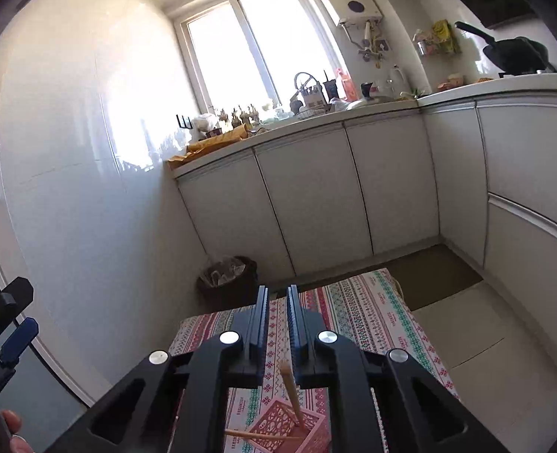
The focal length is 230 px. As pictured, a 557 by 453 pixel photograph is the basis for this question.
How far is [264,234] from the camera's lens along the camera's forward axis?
1049mm

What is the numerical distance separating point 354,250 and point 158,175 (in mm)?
951

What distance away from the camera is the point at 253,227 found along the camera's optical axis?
104.2 centimetres

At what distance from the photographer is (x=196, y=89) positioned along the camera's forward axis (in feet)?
4.663

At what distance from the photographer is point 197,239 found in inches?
41.76

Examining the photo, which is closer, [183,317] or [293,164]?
[183,317]

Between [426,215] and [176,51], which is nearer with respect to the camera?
[426,215]

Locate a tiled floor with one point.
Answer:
[486,348]

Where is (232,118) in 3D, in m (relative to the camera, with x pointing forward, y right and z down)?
(1.414, -0.311, -0.731)

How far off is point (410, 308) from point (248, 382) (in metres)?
0.908

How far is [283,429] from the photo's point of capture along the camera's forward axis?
205mm

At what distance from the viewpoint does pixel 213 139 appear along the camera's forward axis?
1.167 metres

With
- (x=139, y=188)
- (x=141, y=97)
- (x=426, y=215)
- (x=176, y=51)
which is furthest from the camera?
(x=176, y=51)

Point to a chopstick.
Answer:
[291, 389]

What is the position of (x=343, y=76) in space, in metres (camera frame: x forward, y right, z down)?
(1.262, 0.438, -1.019)

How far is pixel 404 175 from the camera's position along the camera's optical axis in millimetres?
909

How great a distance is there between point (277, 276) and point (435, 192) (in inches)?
35.38

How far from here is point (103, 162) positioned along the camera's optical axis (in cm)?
55.6

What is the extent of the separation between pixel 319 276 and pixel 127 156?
100.9 cm
